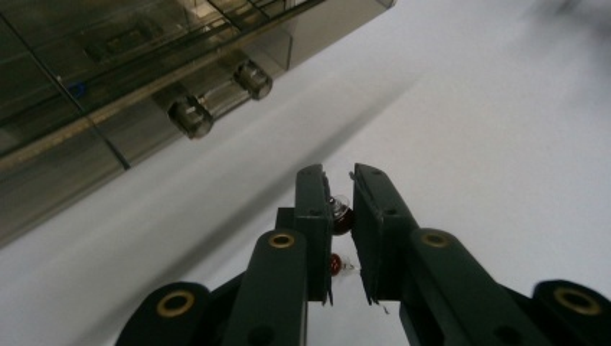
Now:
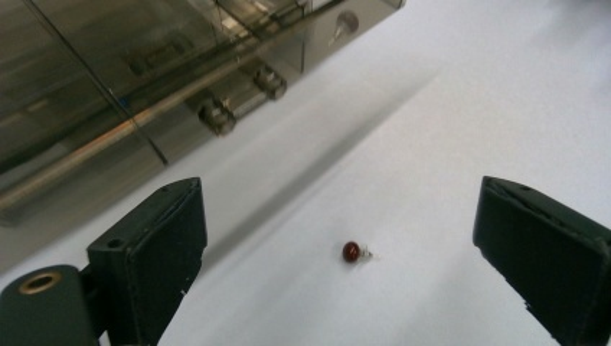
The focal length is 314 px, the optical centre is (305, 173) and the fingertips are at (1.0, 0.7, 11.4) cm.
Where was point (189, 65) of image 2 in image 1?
[156, 53]
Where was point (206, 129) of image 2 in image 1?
[177, 128]
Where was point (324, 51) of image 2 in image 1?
[311, 48]
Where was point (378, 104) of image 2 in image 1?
[360, 107]
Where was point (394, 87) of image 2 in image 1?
[377, 90]
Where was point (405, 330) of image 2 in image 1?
out of view
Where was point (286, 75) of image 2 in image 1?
[270, 73]
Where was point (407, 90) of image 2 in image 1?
[390, 93]
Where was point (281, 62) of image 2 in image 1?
[265, 58]
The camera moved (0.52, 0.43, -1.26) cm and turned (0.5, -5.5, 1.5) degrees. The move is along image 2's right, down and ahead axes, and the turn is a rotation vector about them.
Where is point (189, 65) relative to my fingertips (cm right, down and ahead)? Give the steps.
In image 1: (156, 53)
Lens distortion: small
With the camera's turn undone = (156, 53) rotated by (-0.5, 5.5, -1.5) degrees = (189, 64)
Parallax in y = 64 - 65 = -1 px, too small to triangulate
Estimated depth ≈ 18.6 cm
Right of the camera = (x - centre x) × depth / focal length = (189 - 305) × 18.6 / 314 = -6.9 cm
Down from the camera = (y - centre y) × depth / focal length = (65 - 173) × 18.6 / 314 = -6.4 cm
From the fingertips = (right, down, depth) - fingertips = (-6.9, -6.4, 18.6) - (1.0, 0.7, 11.4) = (-7.9, -7.1, 7.2) cm
Would the fingertips close on that exact spot? no
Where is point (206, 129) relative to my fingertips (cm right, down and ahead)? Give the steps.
In image 1: (177, 128)
Lens distortion: small
With the camera's turn undone = (177, 128) rotated by (-0.5, 5.5, -1.5) degrees = (210, 135)
Parallax in y = 135 - 129 = 6 px, too small to triangulate
Estimated depth ≈ 12.2 cm
Right of the camera = (x - centre x) × depth / focal length = (206 - 305) × 12.2 / 314 = -3.8 cm
Down from the camera = (y - centre y) × depth / focal length = (129 - 173) × 12.2 / 314 = -1.7 cm
From the fingertips = (right, down, depth) - fingertips = (-3.8, -1.7, 12.2) - (1.0, 0.7, 11.4) = (-4.8, -2.4, 0.8) cm
Would the fingertips close on that exact spot? no
